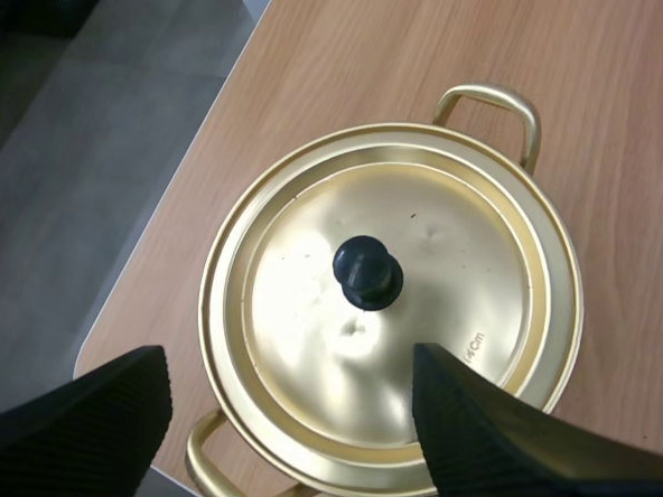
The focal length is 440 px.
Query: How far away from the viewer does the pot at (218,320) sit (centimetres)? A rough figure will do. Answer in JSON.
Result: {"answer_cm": 21}
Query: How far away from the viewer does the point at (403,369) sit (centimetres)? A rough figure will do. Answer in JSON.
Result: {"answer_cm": 18}
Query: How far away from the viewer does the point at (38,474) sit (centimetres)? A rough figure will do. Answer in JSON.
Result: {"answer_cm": 7}
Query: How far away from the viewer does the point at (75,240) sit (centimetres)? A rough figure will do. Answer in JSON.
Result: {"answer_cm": 135}
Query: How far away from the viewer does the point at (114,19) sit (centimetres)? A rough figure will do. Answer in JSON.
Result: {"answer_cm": 172}
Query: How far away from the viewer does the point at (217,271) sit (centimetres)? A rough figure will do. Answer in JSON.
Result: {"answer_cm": 22}
